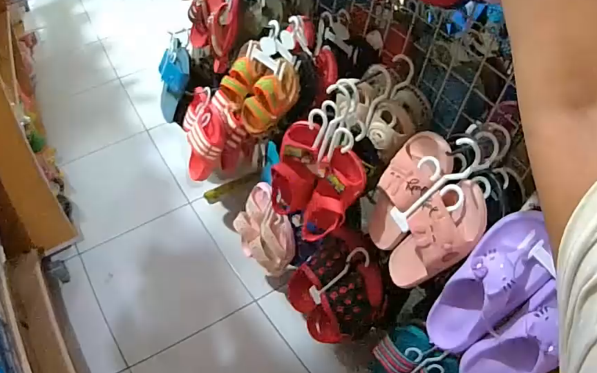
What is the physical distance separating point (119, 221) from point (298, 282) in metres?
0.662

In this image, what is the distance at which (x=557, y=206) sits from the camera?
0.166 metres

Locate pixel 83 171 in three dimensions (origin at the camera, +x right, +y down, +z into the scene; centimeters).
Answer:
(-80.8, -4.2, 145.2)

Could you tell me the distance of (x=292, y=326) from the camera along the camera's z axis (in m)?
1.134

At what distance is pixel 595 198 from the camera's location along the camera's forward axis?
143 mm

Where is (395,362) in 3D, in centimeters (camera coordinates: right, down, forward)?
(19.6, 37.0, 81.8)

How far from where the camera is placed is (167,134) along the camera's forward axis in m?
1.604

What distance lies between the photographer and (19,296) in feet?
2.903

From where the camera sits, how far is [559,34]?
158 mm

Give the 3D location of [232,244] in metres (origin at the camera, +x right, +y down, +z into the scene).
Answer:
(-0.201, 0.177, 1.286)

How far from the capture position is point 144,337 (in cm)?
107.7

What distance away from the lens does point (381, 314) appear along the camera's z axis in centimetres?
80.4

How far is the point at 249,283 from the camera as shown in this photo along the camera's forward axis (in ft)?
3.946

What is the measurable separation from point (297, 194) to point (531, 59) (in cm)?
57.2
